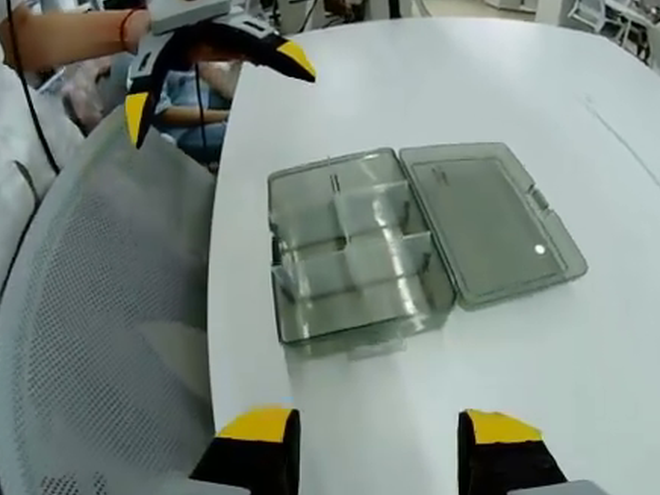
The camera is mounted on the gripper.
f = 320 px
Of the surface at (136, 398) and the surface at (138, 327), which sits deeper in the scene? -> The surface at (138, 327) is farther.
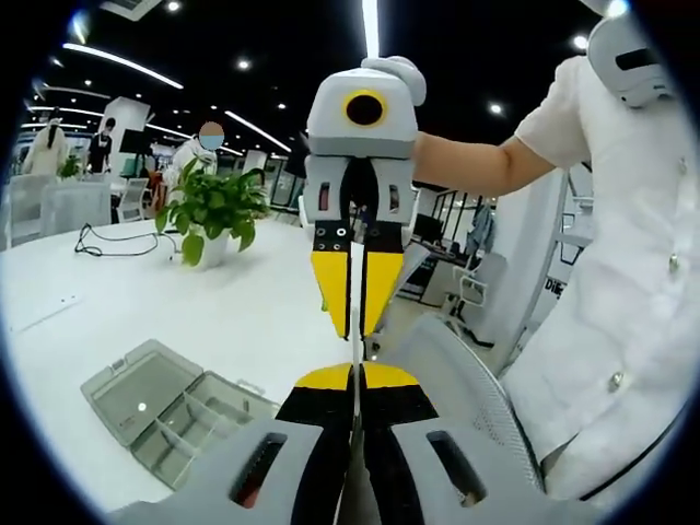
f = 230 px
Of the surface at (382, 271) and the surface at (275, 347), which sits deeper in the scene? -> The surface at (275, 347) is farther.
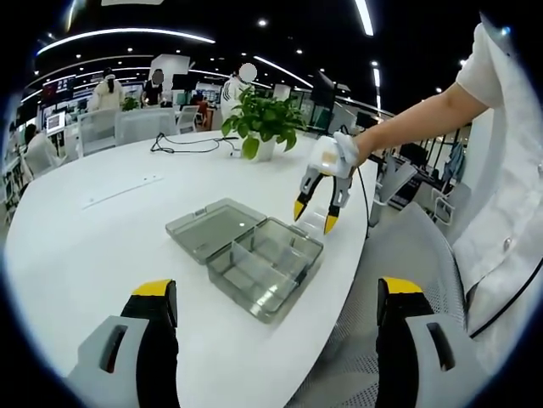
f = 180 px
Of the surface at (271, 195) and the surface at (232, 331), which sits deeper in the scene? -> The surface at (271, 195) is farther.
